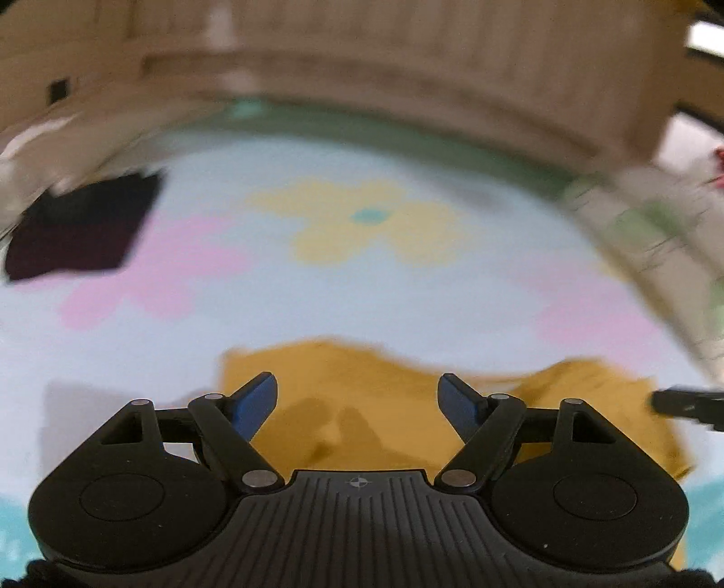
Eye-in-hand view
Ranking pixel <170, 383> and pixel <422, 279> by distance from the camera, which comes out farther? pixel <422, 279>
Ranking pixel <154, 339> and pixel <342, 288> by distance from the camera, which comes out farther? pixel <342, 288>
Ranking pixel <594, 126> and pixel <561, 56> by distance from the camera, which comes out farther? pixel <594, 126>
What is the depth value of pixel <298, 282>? around 273 millimetres
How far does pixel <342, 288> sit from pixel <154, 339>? around 158 millimetres
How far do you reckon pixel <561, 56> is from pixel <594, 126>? around 233 millimetres
